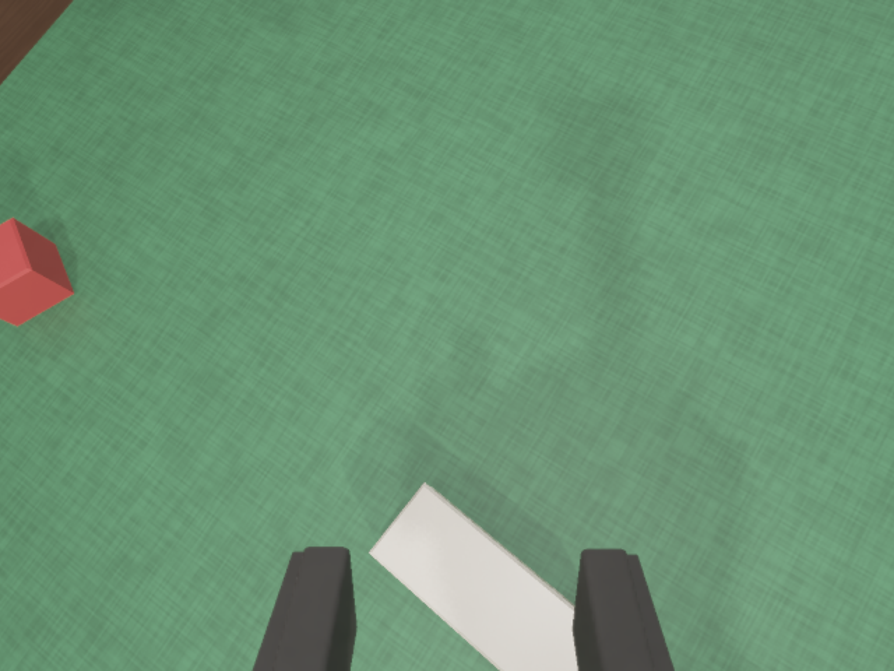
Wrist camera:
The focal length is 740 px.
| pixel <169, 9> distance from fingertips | 12.5 in |
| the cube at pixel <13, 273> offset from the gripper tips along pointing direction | 6.5 in |
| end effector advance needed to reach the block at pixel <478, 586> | 2.9 in |
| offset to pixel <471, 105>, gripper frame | 0.0 in right, then 1.0 in up, then 8.6 in forward |
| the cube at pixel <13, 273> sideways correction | 6.6 in left |
